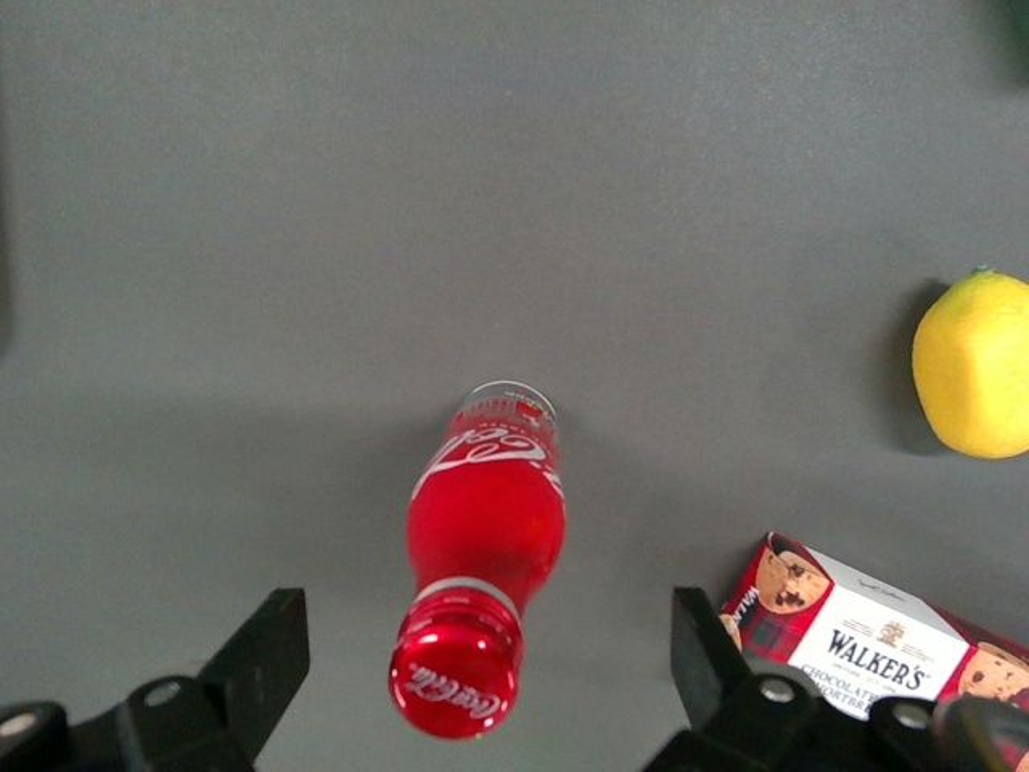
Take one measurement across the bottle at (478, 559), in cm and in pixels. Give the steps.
Physical span ≈ 4.5 cm
Edge pixels: (407, 551), (552, 569)
Span in pixels = √((552 − 407)² + (569 − 551)²) = 146 px
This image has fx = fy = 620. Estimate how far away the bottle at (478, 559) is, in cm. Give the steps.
Distance = focal length × physical span / span in pixels = 620 × 4.5 / 146 = 19.1 cm
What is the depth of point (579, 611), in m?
0.33
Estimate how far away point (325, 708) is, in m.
0.34
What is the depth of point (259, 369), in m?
0.30
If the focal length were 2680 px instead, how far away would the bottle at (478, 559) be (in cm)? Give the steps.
Distance = focal length × physical span / span in pixels = 2680 × 4.5 / 146 = 82.6 cm
